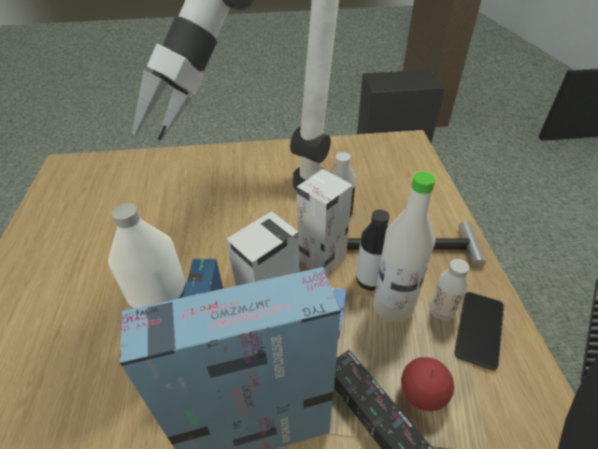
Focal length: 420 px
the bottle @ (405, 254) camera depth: 25.2 inches
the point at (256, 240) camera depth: 26.2 inches
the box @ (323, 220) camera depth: 28.8 inches
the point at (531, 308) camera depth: 71.2 inches
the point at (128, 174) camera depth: 43.2 inches
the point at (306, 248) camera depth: 32.4 inches
